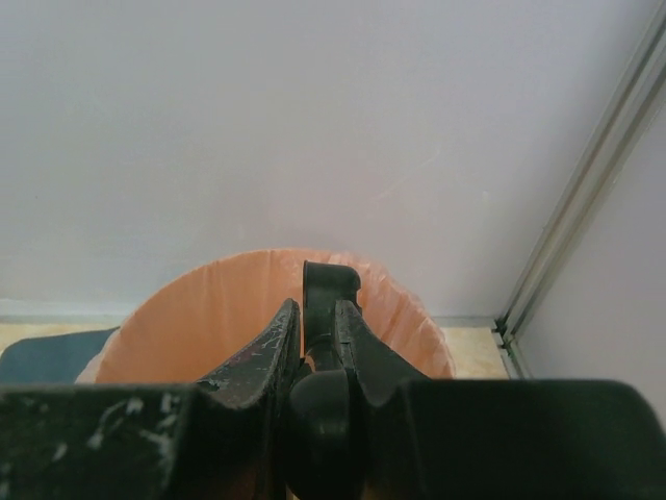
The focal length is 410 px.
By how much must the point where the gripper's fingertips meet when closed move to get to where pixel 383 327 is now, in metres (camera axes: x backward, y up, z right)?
(-0.180, -0.039, 0.044)

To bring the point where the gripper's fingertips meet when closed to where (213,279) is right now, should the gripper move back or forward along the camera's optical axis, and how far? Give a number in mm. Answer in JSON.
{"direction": "forward", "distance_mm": 179}

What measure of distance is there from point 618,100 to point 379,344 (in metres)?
0.447

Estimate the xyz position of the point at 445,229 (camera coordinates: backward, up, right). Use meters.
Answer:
(-0.529, 0.031, 0.147)

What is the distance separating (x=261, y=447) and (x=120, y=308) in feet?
2.039

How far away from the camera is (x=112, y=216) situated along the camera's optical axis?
0.496 meters

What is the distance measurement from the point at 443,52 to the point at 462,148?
108 mm

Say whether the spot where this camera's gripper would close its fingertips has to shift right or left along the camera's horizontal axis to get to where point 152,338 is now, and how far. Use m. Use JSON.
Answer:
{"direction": "left", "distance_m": 0.129}

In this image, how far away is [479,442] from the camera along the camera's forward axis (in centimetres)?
3.2

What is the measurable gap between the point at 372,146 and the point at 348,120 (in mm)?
40

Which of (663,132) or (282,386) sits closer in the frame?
(282,386)

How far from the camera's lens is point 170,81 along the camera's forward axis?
392 mm

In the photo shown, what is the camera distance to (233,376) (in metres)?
0.081

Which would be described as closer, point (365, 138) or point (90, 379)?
point (90, 379)

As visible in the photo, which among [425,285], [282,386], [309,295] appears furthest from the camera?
[425,285]

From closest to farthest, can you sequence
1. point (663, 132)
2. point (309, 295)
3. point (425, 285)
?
point (309, 295) → point (663, 132) → point (425, 285)

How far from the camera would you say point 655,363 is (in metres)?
0.380

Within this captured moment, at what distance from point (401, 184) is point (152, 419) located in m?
0.469

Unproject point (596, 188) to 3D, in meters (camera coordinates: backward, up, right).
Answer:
(-0.453, 0.073, 0.296)

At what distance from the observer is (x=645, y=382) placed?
39.0 cm

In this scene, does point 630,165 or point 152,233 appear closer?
point 630,165

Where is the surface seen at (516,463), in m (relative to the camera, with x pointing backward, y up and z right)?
(-0.031, -0.016, 0.014)

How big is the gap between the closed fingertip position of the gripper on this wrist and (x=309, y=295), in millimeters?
30

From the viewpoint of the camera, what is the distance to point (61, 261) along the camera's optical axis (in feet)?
1.786

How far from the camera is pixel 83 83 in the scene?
0.390 meters

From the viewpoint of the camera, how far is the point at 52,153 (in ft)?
1.437

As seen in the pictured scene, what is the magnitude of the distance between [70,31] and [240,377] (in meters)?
0.417
